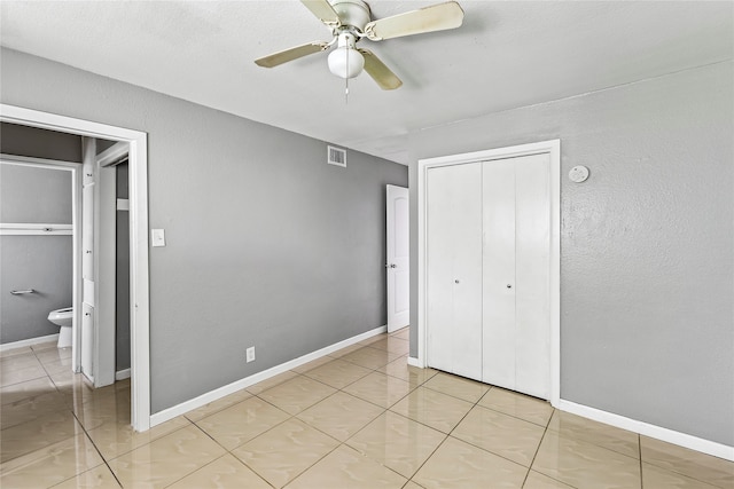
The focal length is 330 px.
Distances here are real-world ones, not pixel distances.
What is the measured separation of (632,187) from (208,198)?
3.09 meters

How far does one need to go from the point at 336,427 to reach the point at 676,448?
216cm

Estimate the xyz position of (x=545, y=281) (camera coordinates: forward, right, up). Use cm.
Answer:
(265, 142, -29)

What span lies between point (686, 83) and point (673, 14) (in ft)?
2.57

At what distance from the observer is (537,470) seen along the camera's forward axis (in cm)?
191

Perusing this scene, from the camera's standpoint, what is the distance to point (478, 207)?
117 inches

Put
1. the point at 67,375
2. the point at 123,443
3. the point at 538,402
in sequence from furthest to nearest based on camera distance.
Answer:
the point at 67,375 → the point at 538,402 → the point at 123,443

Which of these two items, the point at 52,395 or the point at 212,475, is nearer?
the point at 212,475

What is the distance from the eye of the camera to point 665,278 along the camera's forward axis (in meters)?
2.16

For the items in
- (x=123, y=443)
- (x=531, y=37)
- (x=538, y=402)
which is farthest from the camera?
(x=538, y=402)

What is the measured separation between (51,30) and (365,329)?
3.68 m

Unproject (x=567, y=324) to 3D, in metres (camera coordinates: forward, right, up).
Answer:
(2.52, 1.51, -0.61)

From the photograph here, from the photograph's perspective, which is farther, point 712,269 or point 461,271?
point 461,271

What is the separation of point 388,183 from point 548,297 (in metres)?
2.59

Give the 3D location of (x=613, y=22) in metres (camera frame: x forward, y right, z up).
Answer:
(1.60, 1.18, 1.07)

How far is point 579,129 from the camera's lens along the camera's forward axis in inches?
96.3

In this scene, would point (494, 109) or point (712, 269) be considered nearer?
point (712, 269)

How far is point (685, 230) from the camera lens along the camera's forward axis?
6.86ft

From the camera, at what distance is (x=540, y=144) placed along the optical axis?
8.53 feet

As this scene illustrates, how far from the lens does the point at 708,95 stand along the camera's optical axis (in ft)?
6.63

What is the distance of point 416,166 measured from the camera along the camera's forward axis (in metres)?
3.30

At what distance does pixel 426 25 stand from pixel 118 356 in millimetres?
3645

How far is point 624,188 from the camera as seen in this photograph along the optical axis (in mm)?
2281
